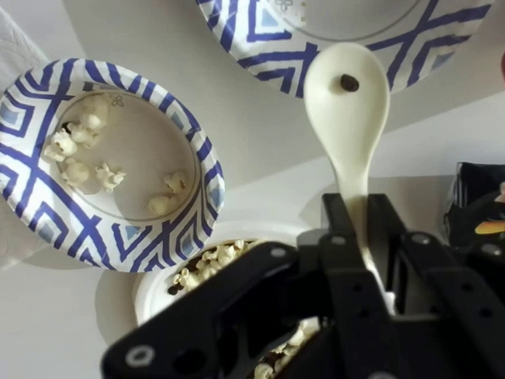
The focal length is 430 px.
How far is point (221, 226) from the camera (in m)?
0.301
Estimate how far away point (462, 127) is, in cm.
26.6
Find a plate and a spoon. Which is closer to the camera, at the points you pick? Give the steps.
Plate: pixel (284, 7), depth ~ 24.2 cm
Spoon: pixel (346, 86), depth ~ 17.4 cm
Comparison: 17.4 < 24.2
Closer: spoon
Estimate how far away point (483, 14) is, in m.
0.203
